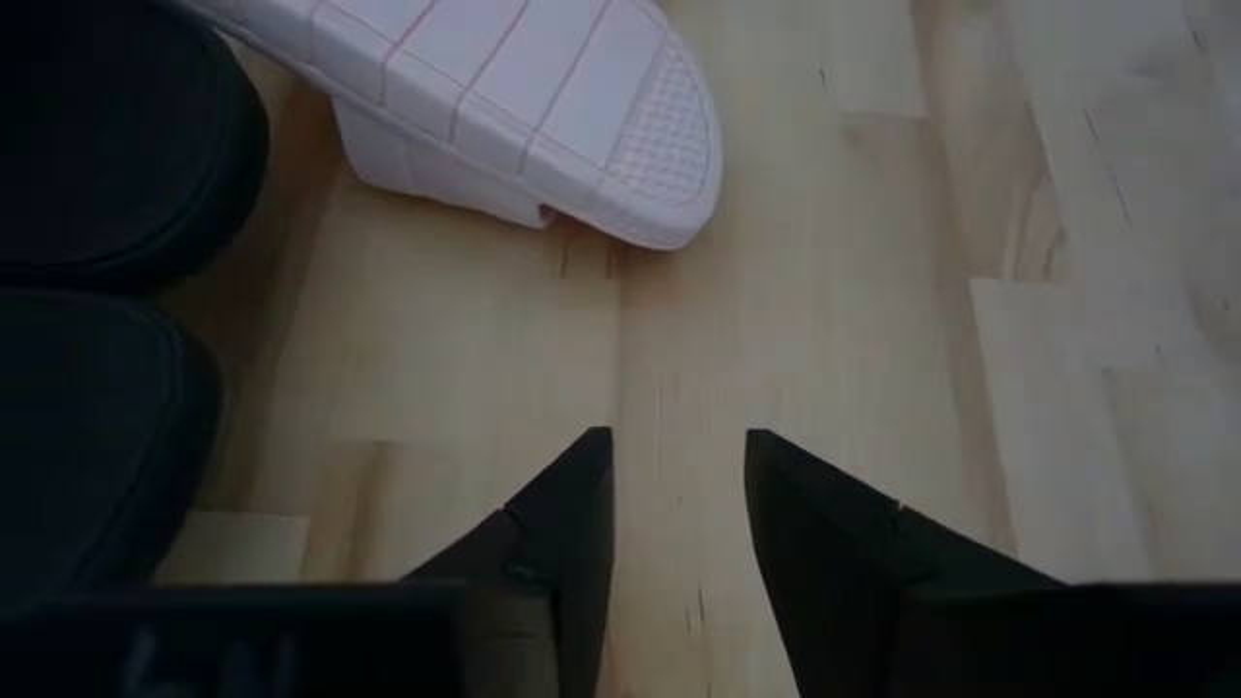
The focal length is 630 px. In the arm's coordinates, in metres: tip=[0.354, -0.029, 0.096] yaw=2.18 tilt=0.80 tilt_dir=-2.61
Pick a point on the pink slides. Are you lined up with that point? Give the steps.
Pink slides: pixel (563, 117)
Where the gripper would land if it went straight down: (633, 553)
Gap right in the picture ≈ -0.027 m
Gap up in the picture ≈ 0.114 m
Picture right, in the arm's axes = (cos(yaw), sin(yaw)) = (cos(2.18), sin(2.18)) = (-0.572, 0.820)
Picture up, in the arm's axes = (-sin(yaw), cos(yaw)) = (-0.820, -0.572)
Move = gap right × picture right + gap up × picture up = -0.027 × (-0.572, 0.820) + 0.114 × (-0.820, -0.572) = (-0.078, -0.087) m
New position = tip + move = (0.354, -0.029) + (-0.078, -0.087) = (0.276, -0.116) m
Distance to move = √((-0.078)² + (-0.087)²) = 0.117 m
Lined up (within 0.02 m)? 0.117 ≥ 0.02, so no
